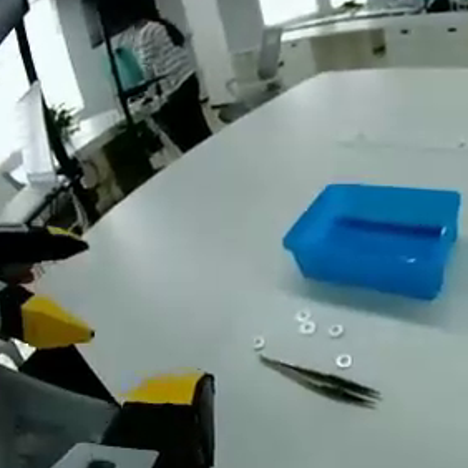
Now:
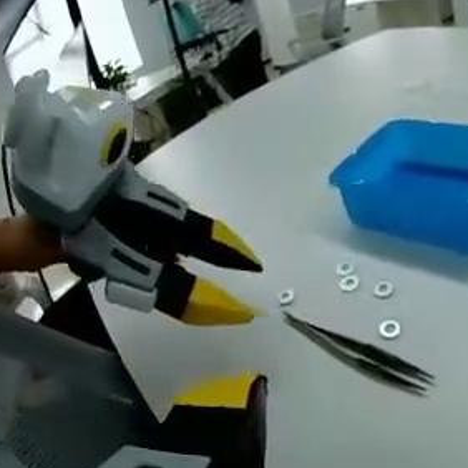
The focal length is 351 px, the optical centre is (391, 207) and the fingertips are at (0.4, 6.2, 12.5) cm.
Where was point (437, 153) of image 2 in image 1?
[369, 211]
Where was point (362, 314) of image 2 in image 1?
[321, 351]
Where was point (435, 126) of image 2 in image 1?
[367, 188]
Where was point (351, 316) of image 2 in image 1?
[312, 353]
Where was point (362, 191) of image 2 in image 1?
[311, 251]
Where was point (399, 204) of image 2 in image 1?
[342, 259]
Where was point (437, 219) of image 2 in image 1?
[373, 271]
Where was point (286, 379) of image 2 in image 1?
[267, 407]
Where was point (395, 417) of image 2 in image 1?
[354, 429]
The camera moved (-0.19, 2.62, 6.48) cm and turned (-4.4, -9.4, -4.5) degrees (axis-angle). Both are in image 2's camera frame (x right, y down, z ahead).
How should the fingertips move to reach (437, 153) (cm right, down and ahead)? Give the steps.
Same point in image 1: (369, 211)
Lens distortion: small
Corrected for the turn = (369, 211) rotated by (4.4, 9.4, 4.5) degrees = (428, 184)
Disparity in y = 184 - 153 = 31 px
Pixels from centre = 184 - 207 = -23 px
Depth = (focal length × move down - pixels from centre × move ahead) / disparity = (351 × 2.62 - (-23) × 6.48) / 31 = (919.62 - (-149.04)) / 31 = 1068.66 / 31 = 34.5 cm
Right of the camera = (x - centre x) × depth / focal length = (437 - 391) × 34.5 / 351 = 4.5 cm
Down from the camera = (y - centre y) × depth / focal length = (153 - 207) × 34.5 / 351 = -5.3 cm
Offset = (right, down, depth) - fingertips = (4.5, -5.3, 34.5) - (0.4, 6.2, 12.5) = (4.1, -11.5, 22.0) cm
Between the fingers? no
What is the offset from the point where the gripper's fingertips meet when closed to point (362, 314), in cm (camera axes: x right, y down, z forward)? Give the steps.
Same point in image 1: (321, 351)
Lens distortion: too large to triangulate
Depth by eye ≈ 24.2 cm
Right of the camera ≈ -2.1 cm
Down from the camera ≈ 7.7 cm
Offset = (right, down, depth) - fingertips = (-2.1, 7.7, 24.2) - (0.4, 6.2, 12.5) = (-2.5, 1.5, 11.7) cm
Between the fingers? no
